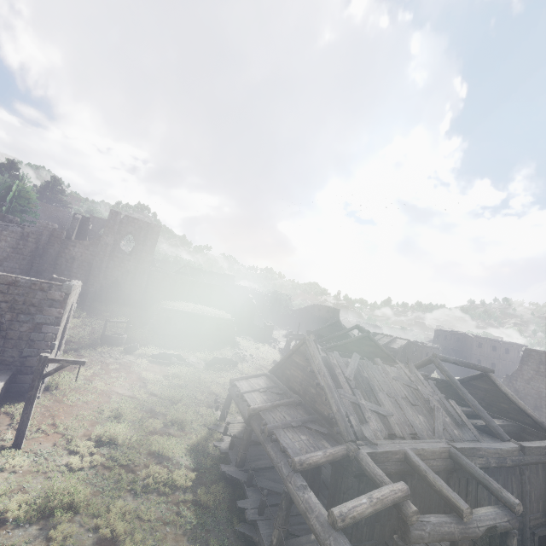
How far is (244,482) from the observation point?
459 inches

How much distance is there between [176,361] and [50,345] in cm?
1049

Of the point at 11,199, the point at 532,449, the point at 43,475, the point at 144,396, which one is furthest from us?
the point at 11,199

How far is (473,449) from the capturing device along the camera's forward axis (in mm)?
11664

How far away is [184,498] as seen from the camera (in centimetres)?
1042

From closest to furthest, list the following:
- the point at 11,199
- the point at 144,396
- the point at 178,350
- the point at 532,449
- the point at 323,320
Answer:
the point at 532,449 < the point at 144,396 < the point at 178,350 < the point at 11,199 < the point at 323,320

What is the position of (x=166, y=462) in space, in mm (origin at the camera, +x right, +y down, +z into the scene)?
(-4681, 8365, 12031)

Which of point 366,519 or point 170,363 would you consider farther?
point 170,363

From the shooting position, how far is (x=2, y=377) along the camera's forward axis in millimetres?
12344

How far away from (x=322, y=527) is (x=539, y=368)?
37699mm

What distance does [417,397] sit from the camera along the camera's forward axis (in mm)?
13836

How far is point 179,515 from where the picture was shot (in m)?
9.54

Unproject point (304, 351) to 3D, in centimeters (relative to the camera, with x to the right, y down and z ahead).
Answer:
(168, 411, 1436)

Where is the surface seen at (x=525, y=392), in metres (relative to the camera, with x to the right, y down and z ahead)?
(29.14, 13.81, 31.45)

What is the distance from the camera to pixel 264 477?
12.3m

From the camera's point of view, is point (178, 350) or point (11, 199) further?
point (11, 199)

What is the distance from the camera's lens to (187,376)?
2153 cm

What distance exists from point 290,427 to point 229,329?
20.9 meters

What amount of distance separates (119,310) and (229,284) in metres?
38.1

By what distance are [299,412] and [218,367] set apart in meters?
13.8

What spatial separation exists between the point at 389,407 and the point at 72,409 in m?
15.4

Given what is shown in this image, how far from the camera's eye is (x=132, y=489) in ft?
33.1

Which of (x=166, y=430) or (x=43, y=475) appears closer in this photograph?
(x=43, y=475)
